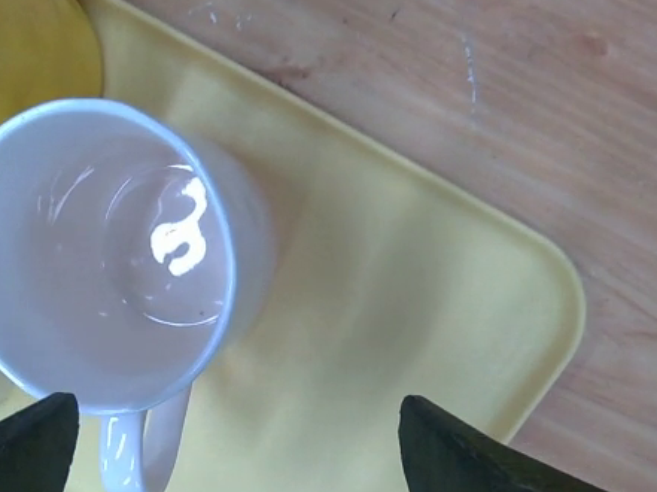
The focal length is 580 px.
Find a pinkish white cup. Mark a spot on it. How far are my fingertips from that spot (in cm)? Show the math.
Where the fingertips would meet: pixel (235, 411), depth ≈ 14.9 cm
Pinkish white cup: pixel (102, 251), depth ≈ 24.4 cm
Forward = object depth − fingertip depth = 24.4 − 14.9 = 9.5 cm
Right of the fingertips ≈ -6.0 cm
Down from the fingertips ≈ -5.5 cm
Total distance = √(forward² + right² + down²) = √(9.5² + (-6.0)² + (-5.5)²) = 12.5 cm
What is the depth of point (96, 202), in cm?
22.6
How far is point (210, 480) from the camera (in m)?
0.27
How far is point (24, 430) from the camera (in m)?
0.12
